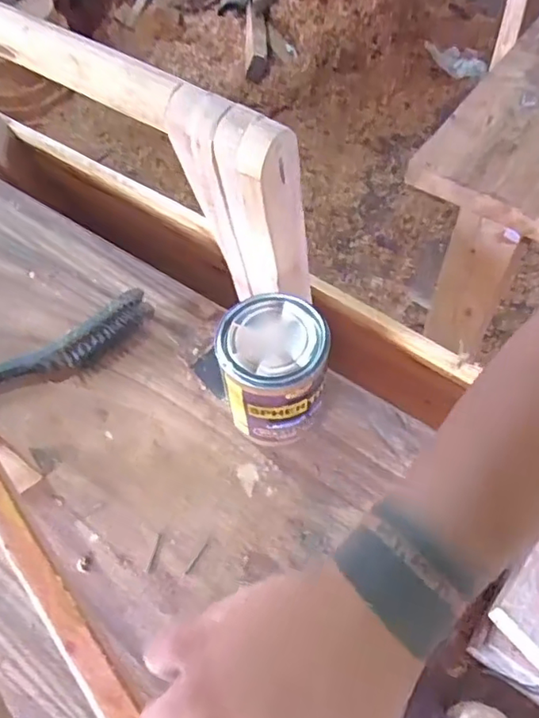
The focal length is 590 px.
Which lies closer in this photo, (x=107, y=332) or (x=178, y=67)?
(x=107, y=332)

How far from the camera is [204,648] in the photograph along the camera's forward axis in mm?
280

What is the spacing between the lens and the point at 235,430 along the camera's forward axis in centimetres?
62.6

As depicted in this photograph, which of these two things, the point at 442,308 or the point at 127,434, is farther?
the point at 442,308

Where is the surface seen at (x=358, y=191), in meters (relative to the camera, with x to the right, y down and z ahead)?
(0.293, -0.551, 1.940)

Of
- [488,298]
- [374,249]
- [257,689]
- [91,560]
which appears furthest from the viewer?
[374,249]

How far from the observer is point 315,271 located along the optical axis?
5.629 feet

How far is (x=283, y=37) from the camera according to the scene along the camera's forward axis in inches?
93.07

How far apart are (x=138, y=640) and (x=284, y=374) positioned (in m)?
0.27

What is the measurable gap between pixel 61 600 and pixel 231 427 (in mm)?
268

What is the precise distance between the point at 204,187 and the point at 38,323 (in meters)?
0.32

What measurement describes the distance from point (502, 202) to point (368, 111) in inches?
62.09

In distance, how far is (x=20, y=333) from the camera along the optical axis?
727 mm

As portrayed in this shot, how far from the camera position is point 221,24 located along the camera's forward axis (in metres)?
2.40

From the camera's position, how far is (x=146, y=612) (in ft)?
1.76

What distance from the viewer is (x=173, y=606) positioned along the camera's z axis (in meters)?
0.54

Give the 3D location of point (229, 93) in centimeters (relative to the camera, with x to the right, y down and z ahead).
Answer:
(-14.5, -96.1, 215.1)

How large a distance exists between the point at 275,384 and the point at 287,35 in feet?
7.43

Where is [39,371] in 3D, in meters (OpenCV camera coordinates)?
(-0.265, 0.015, 0.683)

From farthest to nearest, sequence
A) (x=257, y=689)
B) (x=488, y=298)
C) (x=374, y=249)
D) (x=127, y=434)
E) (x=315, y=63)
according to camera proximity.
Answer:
(x=315, y=63), (x=374, y=249), (x=488, y=298), (x=127, y=434), (x=257, y=689)

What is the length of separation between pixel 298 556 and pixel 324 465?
9.4 centimetres

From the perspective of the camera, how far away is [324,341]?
53.9 centimetres
